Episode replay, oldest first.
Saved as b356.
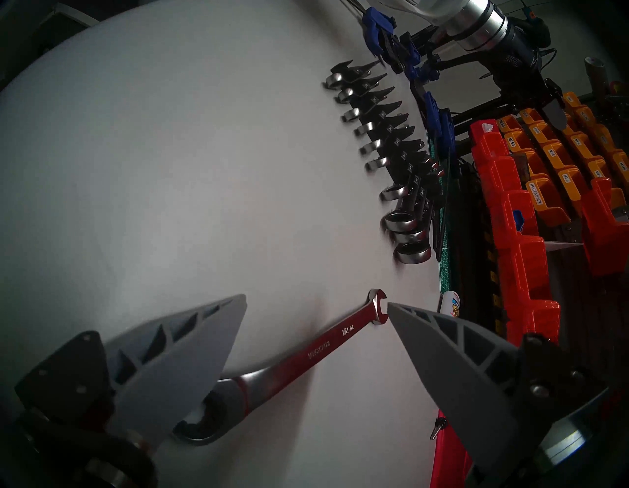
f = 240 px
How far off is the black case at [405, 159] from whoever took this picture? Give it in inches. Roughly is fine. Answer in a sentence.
The black case at [405, 159] has a depth from the camera of 11 inches.
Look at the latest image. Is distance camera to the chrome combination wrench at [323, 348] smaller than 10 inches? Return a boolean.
True
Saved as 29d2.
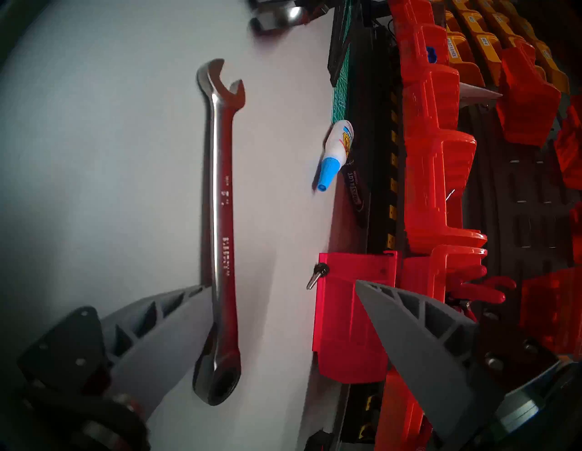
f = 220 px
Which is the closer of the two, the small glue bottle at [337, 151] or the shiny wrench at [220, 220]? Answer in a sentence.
From the camera's viewpoint, the closer of the small glue bottle at [337, 151] and the shiny wrench at [220, 220] is the shiny wrench.
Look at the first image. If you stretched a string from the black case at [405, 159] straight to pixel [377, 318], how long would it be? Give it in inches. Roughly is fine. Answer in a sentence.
Measured in 3D, the distance from the black case at [405, 159] to pixel [377, 318] is 8 inches.
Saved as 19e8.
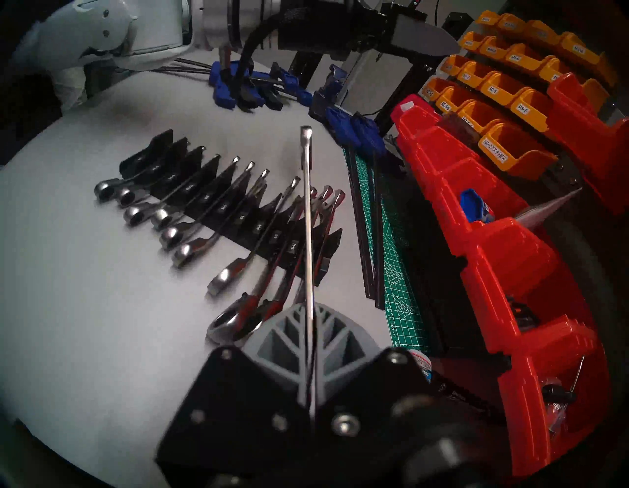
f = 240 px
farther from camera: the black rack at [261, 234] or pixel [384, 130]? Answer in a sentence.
Of the pair the black rack at [261, 234] and pixel [384, 130], the one farther out is pixel [384, 130].
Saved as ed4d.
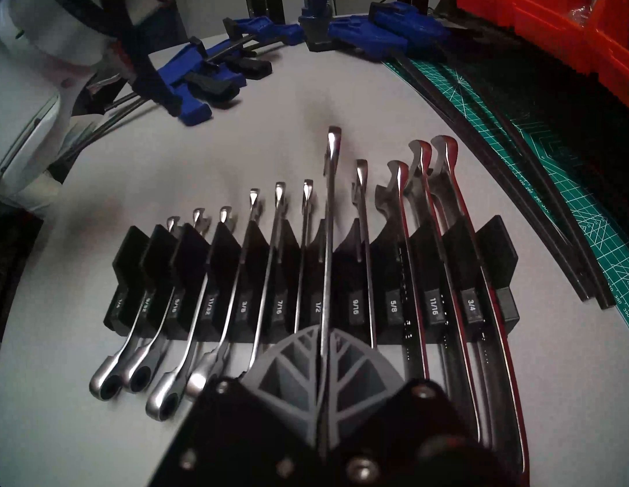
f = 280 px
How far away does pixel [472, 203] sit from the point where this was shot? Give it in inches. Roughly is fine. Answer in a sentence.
Pixel [472, 203] appears at a camera distance of 8 inches.
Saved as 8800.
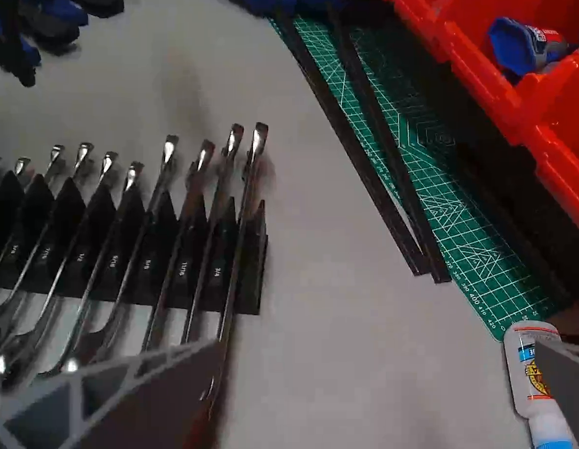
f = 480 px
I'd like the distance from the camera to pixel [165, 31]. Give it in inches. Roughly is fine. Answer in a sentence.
Pixel [165, 31] sits 19 inches from the camera.
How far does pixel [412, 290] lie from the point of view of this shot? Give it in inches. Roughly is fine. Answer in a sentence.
Seen from the camera, pixel [412, 290] lies at a depth of 12 inches.
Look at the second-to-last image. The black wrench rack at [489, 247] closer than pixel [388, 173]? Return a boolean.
True
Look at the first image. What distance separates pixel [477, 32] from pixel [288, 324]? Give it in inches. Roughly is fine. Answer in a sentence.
Pixel [477, 32] and pixel [288, 324] are 14 inches apart.
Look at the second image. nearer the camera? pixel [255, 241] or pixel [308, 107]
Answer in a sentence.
Between pixel [255, 241] and pixel [308, 107], the one more in the foreground is pixel [255, 241].
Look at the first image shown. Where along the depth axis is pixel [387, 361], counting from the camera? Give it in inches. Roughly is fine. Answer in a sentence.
Pixel [387, 361] sits 8 inches from the camera.
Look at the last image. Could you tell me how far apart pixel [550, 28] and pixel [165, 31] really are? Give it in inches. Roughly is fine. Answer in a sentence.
The Euclidean distance from pixel [550, 28] to pixel [165, 31] measures 14 inches.
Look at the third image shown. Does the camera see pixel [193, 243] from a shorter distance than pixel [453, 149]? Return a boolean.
True
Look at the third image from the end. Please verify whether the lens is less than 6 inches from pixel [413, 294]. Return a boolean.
False
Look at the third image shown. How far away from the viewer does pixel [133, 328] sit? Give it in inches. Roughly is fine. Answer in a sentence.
The camera sees pixel [133, 328] at a depth of 6 inches.
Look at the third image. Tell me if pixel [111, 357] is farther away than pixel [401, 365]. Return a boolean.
True
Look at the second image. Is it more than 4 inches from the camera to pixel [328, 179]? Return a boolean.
True
